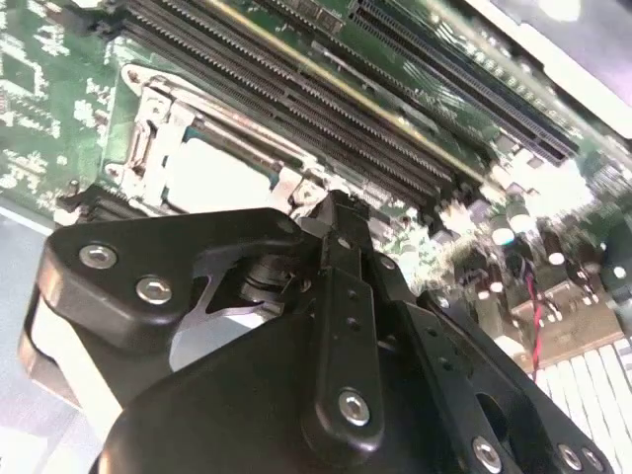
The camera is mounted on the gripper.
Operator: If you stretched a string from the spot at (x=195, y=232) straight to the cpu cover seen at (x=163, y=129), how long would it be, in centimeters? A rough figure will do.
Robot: Approximately 9 cm.
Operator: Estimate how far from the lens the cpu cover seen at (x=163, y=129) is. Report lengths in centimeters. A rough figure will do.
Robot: Approximately 16 cm.
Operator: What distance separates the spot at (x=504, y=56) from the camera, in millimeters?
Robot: Approximately 59 mm.
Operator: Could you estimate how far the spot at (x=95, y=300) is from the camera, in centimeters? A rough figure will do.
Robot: Approximately 6 cm.
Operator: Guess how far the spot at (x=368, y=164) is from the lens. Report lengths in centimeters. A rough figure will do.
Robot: Approximately 16 cm.
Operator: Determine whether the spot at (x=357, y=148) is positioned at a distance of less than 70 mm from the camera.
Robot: No.
